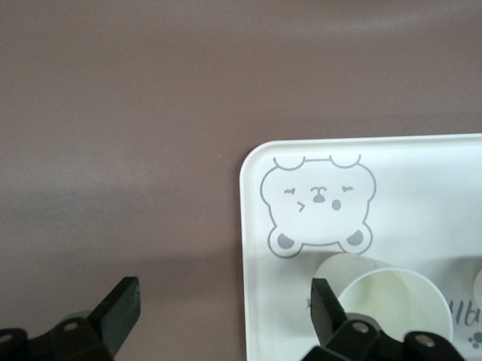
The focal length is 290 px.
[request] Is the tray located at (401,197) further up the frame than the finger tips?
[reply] yes
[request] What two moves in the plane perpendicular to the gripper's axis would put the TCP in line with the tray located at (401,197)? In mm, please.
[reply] 151 mm to the right, 41 mm up
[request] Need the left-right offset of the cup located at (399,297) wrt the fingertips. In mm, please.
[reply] 132 mm to the right
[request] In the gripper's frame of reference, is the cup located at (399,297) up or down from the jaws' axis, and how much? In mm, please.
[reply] 32 mm down
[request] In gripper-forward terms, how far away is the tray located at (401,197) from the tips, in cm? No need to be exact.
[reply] 10 cm
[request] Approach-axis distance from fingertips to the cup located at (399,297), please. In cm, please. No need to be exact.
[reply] 6 cm
